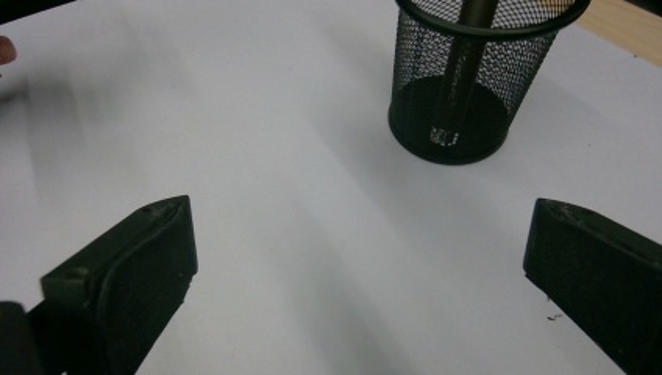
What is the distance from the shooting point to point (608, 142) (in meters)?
0.22

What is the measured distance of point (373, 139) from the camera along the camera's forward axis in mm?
243

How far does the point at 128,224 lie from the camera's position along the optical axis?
7.1cm

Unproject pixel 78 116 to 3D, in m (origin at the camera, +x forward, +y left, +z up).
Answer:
(0.283, 0.212, 0.059)

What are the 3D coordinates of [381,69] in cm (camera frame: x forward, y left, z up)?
(28.2, -4.3, 9.8)

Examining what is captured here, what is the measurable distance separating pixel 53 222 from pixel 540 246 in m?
0.28

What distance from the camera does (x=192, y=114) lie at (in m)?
0.27

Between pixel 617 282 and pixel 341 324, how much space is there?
134 mm

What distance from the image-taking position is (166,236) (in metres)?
0.07

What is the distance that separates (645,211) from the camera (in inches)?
7.69

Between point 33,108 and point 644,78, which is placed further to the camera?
point 33,108

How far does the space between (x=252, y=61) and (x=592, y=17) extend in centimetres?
32.3

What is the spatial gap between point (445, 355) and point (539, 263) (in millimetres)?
103

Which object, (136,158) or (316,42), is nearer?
(136,158)

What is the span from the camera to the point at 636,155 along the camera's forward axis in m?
0.22

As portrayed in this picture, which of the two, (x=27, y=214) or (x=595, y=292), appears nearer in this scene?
(x=595, y=292)

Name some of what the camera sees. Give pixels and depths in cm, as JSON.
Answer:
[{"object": "cup", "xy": [469, 86], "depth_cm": 17.3}]

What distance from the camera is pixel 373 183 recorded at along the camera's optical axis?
223mm
